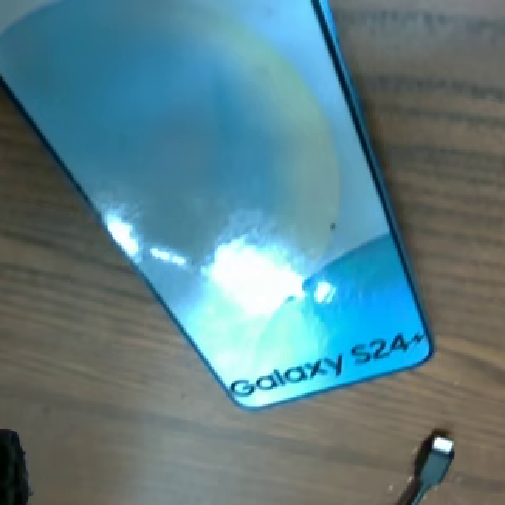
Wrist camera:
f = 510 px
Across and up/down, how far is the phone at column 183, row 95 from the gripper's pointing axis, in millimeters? 19 millimetres to the left / 59 millimetres up.
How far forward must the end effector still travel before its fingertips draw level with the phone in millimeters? 52 millimetres.
